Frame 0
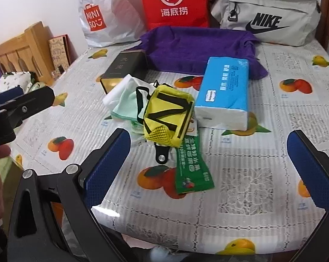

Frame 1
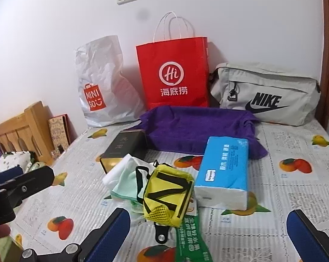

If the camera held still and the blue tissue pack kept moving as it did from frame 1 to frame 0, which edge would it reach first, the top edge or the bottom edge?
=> the top edge
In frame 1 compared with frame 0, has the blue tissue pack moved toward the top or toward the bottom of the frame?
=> toward the bottom
